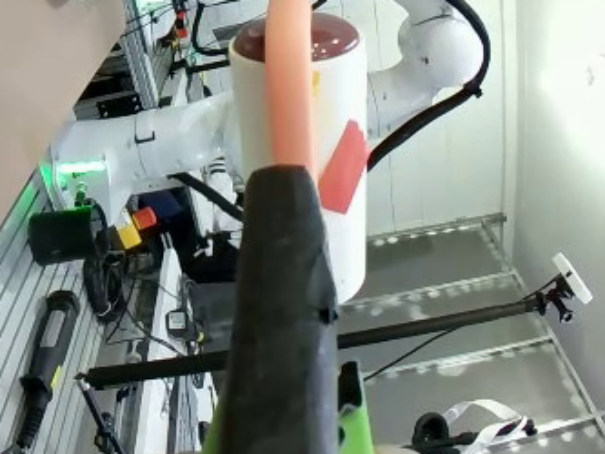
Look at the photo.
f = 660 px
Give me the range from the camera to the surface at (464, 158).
Close to 4802 millimetres.
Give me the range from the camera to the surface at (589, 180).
Close to 3628 millimetres.
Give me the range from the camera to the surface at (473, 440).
Close to 1464 millimetres.
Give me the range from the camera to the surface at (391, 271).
Close to 4911 millimetres.
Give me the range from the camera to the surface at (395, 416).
Close to 3712 millimetres.
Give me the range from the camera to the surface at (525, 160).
Close to 4497 millimetres.
